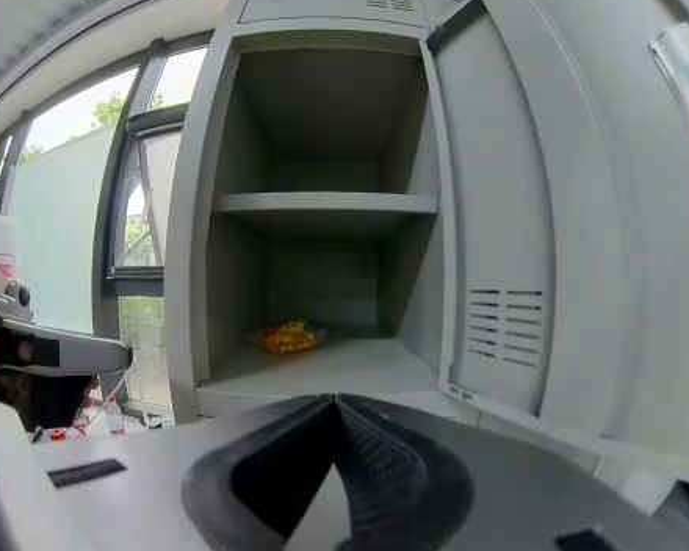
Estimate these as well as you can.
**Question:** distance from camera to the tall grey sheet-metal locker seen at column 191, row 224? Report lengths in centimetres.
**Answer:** 19.6 centimetres

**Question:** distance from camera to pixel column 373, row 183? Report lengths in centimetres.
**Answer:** 62.1 centimetres

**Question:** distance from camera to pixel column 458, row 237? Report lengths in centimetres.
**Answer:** 21.6 centimetres

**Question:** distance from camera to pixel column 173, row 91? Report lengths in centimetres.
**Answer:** 94.9 centimetres

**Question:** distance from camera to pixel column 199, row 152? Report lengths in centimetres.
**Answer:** 19.9 centimetres

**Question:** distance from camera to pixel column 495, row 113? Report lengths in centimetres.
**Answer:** 17.0 centimetres

